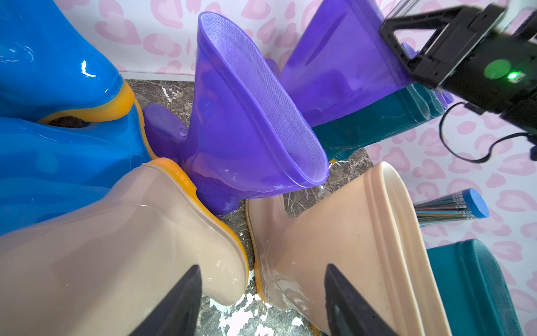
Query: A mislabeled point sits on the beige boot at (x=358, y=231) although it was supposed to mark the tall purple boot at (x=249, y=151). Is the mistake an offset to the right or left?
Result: right
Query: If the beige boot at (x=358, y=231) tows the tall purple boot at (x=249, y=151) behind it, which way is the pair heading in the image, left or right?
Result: right
